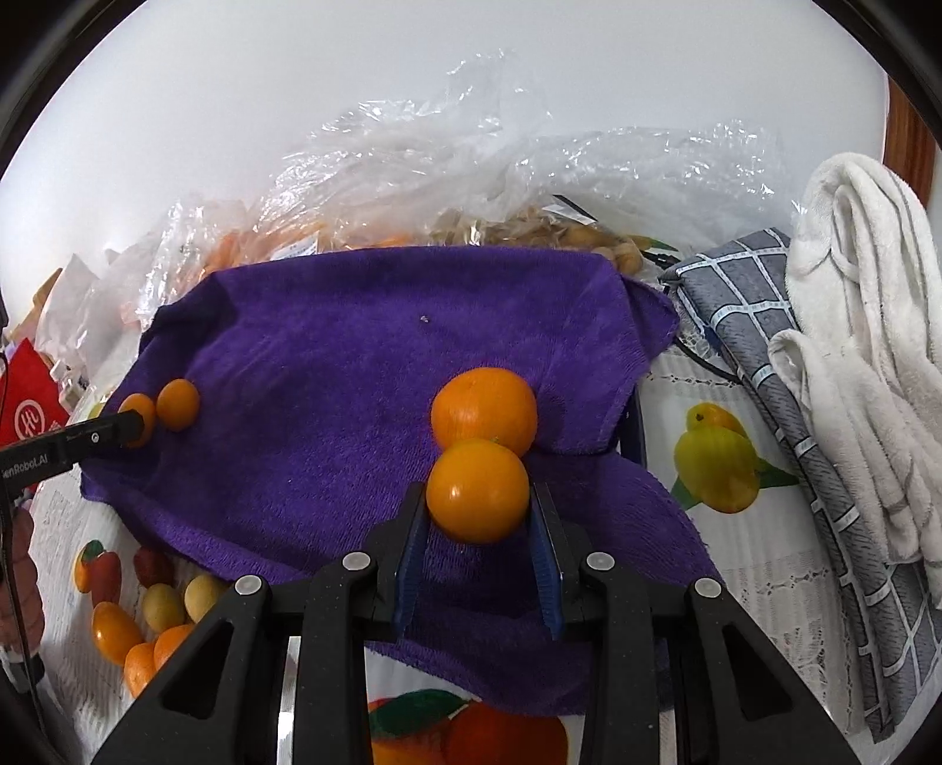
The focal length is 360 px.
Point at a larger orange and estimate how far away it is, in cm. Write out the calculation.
Position in the image: (484, 409)
Edge pixels: (431, 407), (537, 414)
Span in the image = √((537 − 431)² + (414 − 407)²) = 106 px
Actual span ≈ 4.1 cm
Distance from the camera = focal length × actual span ÷ span in the image = 360 × 4.1 ÷ 106 = 13.9 cm
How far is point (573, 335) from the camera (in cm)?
18.5
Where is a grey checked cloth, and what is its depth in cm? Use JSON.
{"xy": [760, 330], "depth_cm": 15.4}
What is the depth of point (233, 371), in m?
0.208
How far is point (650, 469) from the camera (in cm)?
14.8
